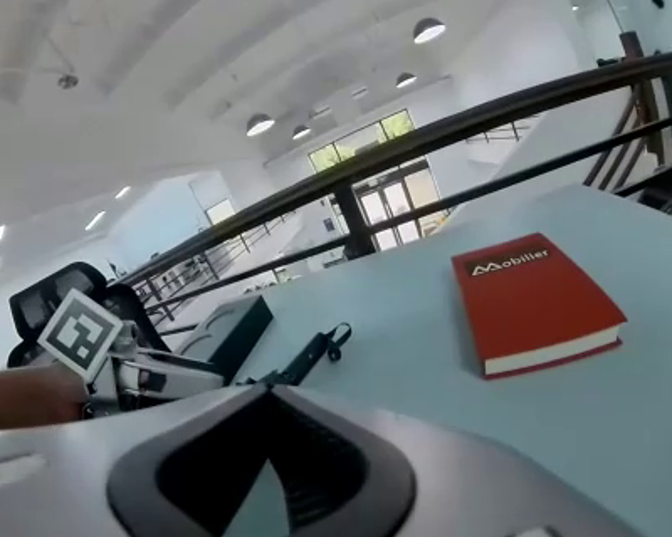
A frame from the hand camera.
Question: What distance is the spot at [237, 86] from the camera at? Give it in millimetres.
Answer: 3961 mm

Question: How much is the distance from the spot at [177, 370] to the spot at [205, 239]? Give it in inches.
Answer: 32.6 in

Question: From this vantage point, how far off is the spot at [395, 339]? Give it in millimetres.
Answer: 392 mm

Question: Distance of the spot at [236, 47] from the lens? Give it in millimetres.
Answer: 3065 mm

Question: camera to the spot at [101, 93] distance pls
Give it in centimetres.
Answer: 213.8 cm

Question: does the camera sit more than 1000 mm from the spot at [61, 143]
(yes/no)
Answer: yes

